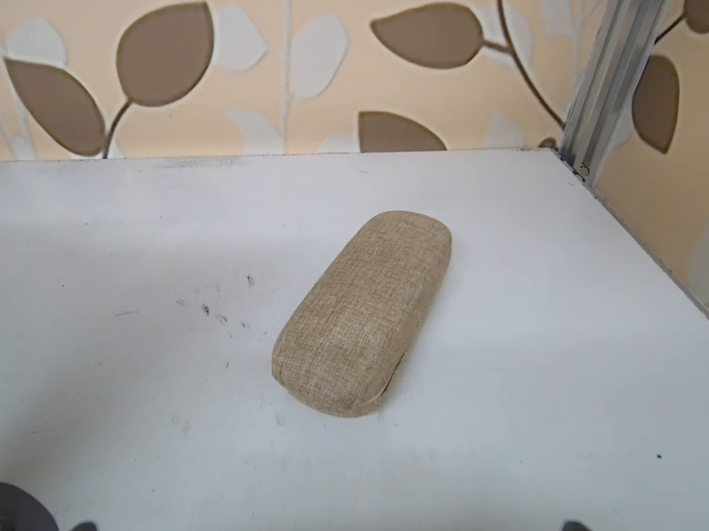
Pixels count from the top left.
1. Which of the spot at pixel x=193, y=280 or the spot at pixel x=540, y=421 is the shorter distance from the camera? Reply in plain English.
Closer: the spot at pixel x=540, y=421
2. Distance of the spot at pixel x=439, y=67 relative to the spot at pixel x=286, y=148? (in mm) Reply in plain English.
I'd say 174 millimetres.
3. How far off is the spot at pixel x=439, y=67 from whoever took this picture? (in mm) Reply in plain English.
About 478 millimetres from the camera.
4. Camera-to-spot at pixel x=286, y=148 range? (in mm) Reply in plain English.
Around 500 millimetres.
